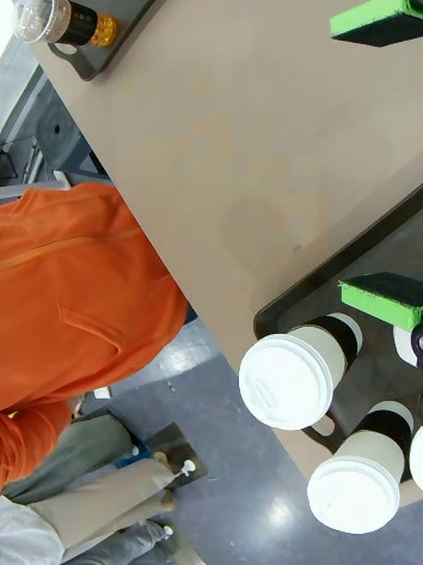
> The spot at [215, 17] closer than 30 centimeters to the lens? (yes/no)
No
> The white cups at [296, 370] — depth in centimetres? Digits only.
36.7
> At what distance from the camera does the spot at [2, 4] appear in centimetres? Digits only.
84.9
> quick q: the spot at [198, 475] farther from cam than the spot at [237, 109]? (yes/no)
Yes
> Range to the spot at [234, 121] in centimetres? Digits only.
54.9
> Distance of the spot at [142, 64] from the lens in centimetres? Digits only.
61.7
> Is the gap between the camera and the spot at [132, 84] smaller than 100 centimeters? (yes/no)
Yes
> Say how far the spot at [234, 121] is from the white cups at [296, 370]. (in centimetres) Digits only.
34.5
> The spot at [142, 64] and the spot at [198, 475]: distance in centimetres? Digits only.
181.0
